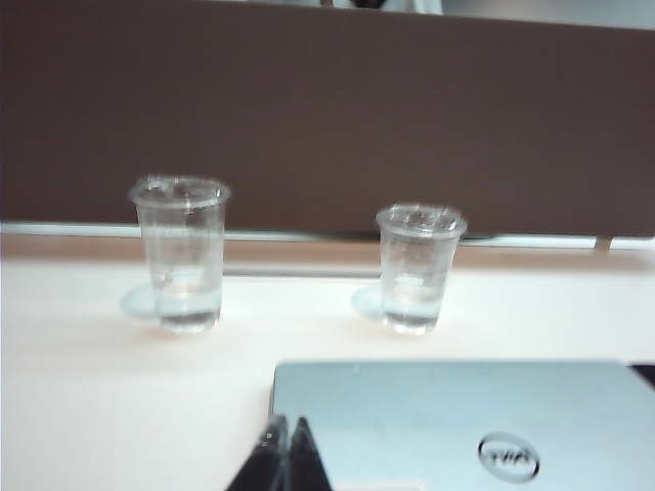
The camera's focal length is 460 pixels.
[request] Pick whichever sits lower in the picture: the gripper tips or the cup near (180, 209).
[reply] the gripper tips
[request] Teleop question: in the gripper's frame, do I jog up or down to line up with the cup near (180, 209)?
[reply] down
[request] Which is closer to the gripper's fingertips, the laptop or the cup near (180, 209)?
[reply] closer: the laptop
